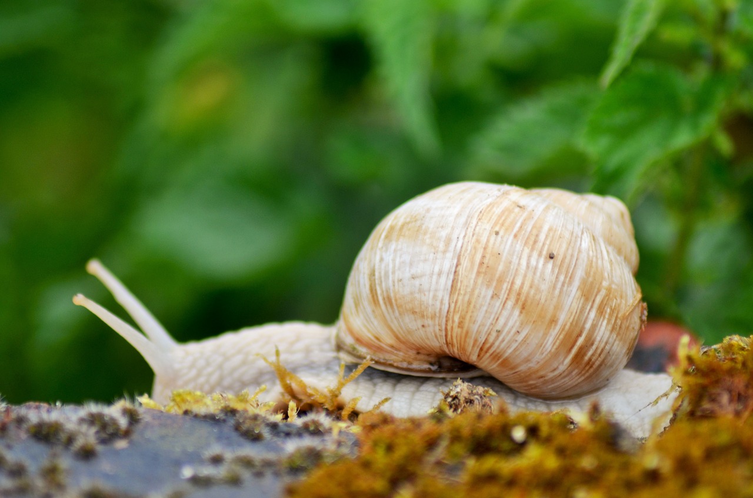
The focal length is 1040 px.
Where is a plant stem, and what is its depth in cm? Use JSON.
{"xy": [687, 220], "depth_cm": 18.8}
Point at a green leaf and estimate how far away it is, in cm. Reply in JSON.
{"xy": [217, 231], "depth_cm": 22.9}
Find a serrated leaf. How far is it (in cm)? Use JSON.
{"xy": [647, 124], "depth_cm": 17.2}
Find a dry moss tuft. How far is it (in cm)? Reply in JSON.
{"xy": [210, 403], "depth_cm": 13.9}
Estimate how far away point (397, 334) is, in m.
0.155
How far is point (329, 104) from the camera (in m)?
0.252
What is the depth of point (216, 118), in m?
0.293
